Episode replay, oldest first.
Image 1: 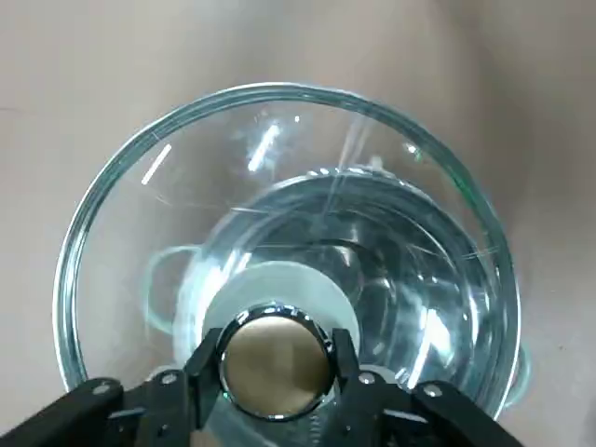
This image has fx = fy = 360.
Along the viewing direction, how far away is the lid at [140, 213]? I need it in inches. Somewhere near 14.5 in.
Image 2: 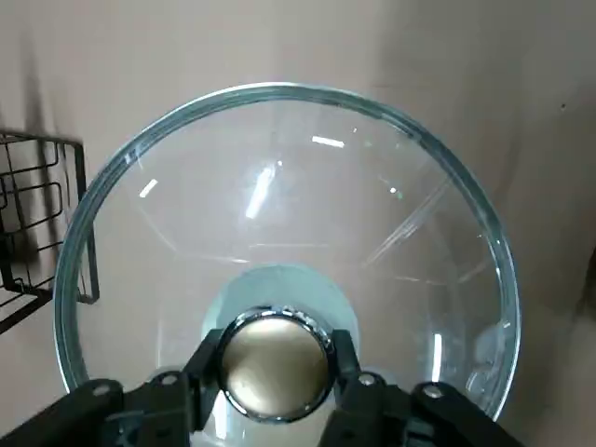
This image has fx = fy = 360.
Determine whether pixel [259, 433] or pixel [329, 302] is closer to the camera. Pixel [329, 302] is closer.
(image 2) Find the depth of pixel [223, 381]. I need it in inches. It's roughly 5.1 in from the lens.
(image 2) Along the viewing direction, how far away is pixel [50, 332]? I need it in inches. I'd say 21.6 in.
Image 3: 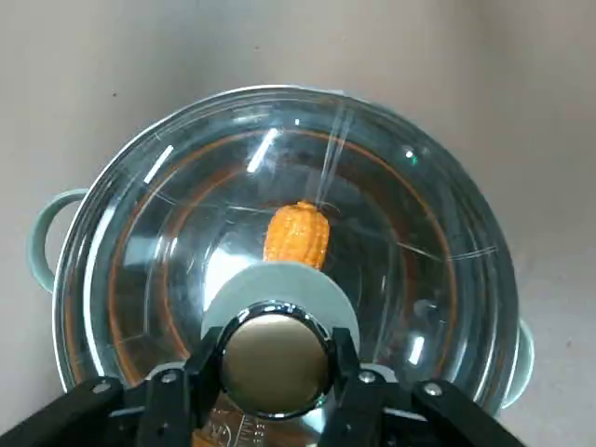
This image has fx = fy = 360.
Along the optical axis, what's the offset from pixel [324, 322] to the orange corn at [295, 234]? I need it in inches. It's 4.3 in farther away.
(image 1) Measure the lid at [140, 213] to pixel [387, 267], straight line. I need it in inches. The distance is about 10.0 in.
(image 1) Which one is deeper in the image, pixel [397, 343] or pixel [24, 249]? The more distant is pixel [24, 249].
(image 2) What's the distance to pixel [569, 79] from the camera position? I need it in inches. Its depth is about 14.0 in.
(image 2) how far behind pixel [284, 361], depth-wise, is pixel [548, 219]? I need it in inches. About 10.8 in.
